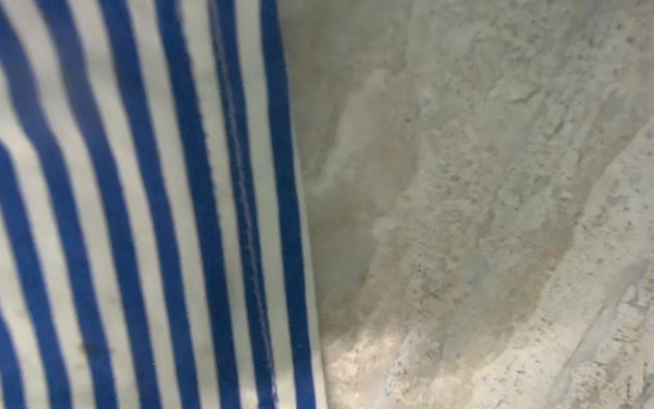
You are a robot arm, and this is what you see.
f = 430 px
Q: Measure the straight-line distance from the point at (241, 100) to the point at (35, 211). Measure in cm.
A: 4.5cm
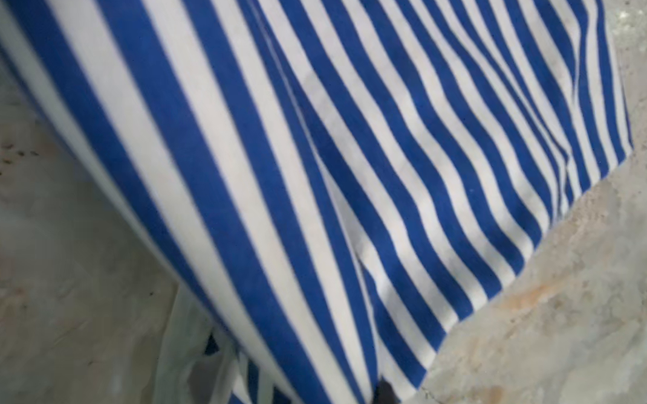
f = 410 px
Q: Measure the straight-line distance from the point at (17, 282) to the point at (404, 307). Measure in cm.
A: 11.3cm
